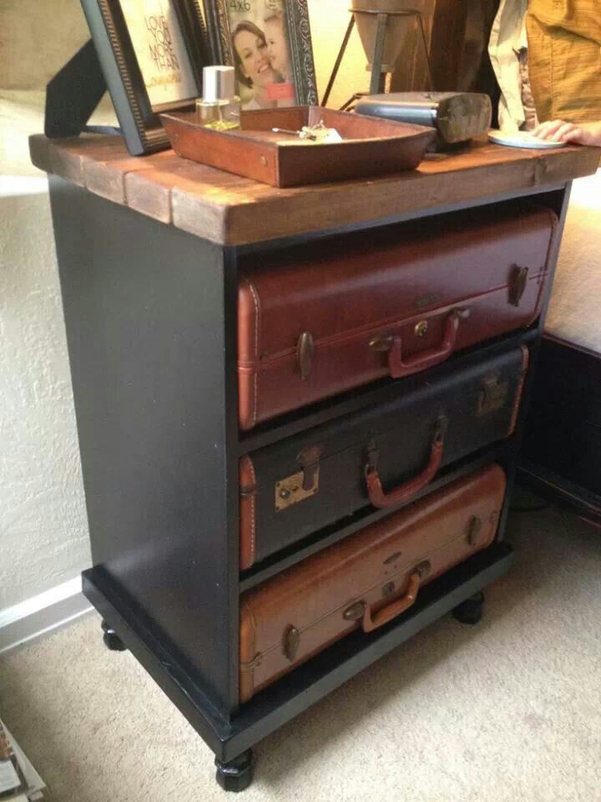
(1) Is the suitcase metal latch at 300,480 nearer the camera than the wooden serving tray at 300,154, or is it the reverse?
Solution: wooden serving tray
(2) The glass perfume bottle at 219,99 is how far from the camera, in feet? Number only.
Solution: 4.9
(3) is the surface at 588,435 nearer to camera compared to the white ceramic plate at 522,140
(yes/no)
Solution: no
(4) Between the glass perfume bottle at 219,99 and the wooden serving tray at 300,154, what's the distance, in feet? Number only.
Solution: 0.7
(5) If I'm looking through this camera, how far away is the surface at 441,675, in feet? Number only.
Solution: 6.4
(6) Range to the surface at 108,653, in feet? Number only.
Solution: 6.4
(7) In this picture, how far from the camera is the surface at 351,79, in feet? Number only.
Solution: 6.9
